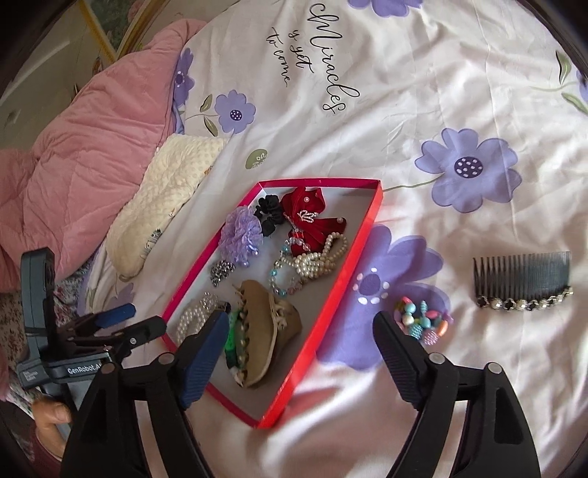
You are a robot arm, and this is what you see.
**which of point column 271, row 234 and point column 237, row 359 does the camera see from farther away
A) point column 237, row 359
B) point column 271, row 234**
B

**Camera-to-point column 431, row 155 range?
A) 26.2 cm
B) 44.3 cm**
A

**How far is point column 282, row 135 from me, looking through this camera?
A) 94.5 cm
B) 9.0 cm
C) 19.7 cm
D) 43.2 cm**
D

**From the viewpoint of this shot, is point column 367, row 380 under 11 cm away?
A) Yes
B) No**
B

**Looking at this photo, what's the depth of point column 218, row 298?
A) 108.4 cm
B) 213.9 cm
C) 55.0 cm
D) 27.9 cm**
D

